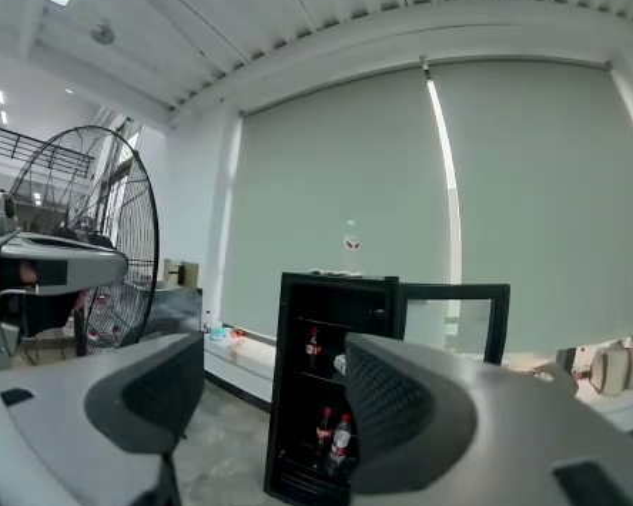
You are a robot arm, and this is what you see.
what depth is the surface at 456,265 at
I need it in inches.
50.3 in, roughly.

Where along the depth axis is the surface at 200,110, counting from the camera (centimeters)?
210.3 cm or so.

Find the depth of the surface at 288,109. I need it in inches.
Depth: 72.5 in.

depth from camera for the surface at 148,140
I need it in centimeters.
The depth is 262.1 cm.

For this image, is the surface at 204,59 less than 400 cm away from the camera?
yes

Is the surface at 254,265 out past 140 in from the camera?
no

